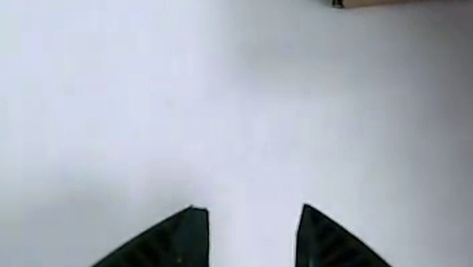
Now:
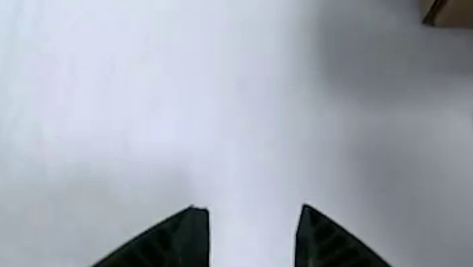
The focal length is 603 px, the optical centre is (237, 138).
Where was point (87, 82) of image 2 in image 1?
[16, 99]
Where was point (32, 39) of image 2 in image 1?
out of view
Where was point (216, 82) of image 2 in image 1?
[139, 84]
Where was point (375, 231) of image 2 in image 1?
hidden
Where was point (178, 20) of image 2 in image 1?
[99, 29]
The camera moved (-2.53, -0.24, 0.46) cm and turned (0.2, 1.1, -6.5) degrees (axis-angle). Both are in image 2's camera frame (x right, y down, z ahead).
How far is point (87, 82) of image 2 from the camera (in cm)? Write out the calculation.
In image 1: (16, 99)
Lens distortion: small
With the camera's turn undone = (16, 99) rotated by (-0.2, -1.1, 6.5) degrees = (9, 75)
Parallax in x = 9 - 87 = -78 px
Pixels from centre = 9 - 237 = -228 px
Depth = (focal length × move right - pixels from centre × move ahead) / parallax = (603 × (-2.53) - (-228) × 0.46) / (-78) = (-1525.59 - (-104.88)) / (-78) = -1420.71 / (-78) = 18.2 cm
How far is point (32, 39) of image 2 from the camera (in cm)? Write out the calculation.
In image 1: out of view, so can't triangulate
Estimated depth ≈ 18.6 cm
